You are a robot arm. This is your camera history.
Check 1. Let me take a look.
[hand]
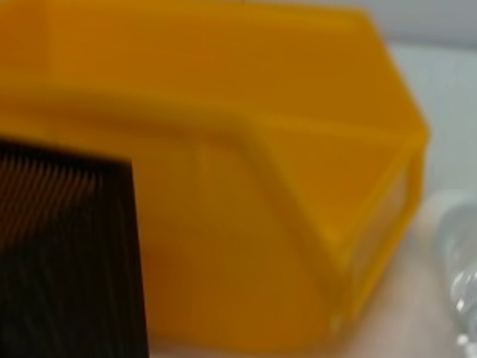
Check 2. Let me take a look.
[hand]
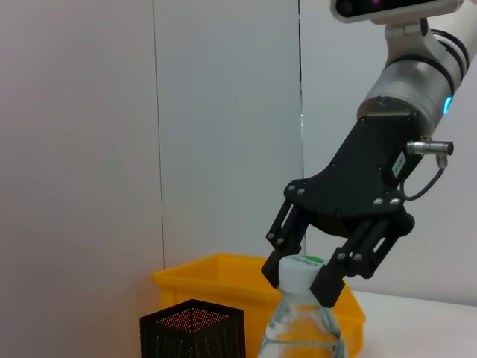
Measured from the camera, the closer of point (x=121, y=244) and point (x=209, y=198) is point (x=121, y=244).
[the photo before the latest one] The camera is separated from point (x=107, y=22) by 50.8 centimetres.
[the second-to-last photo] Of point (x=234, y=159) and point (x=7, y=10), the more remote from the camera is point (x=7, y=10).
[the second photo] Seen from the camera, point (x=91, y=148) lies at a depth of 51.1 centimetres.
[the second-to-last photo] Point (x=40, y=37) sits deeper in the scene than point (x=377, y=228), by 11.4 centimetres.
